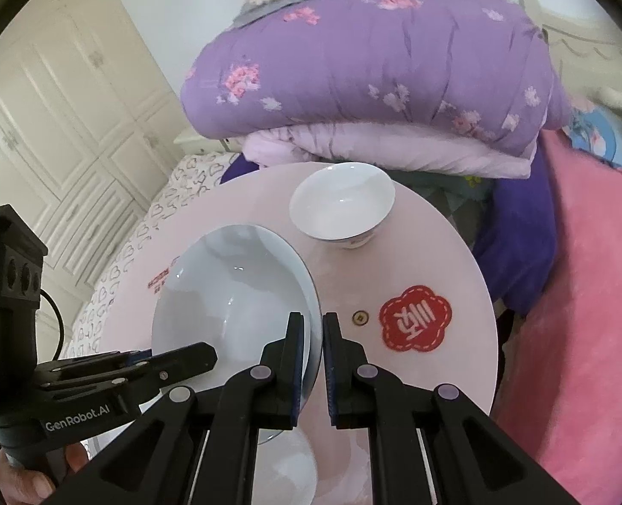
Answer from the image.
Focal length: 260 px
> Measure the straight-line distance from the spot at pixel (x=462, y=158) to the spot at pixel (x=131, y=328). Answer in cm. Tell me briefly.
Between the spot at pixel (x=462, y=158) and the spot at pixel (x=131, y=328), the distance is 72.8 cm.
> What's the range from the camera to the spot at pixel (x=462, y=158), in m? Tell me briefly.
The distance between the lens and the spot at pixel (x=462, y=158) is 0.487 m.
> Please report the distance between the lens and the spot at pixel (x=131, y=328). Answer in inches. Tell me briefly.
Looking through the camera, the spot at pixel (x=131, y=328) is about 13.7 in away.
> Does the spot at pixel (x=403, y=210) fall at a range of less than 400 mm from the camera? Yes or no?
Yes.
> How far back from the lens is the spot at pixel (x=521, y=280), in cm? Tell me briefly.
The spot at pixel (x=521, y=280) is at a depth of 42.7 cm.
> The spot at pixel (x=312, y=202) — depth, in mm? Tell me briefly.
The camera sees the spot at pixel (x=312, y=202) at a depth of 308 mm.
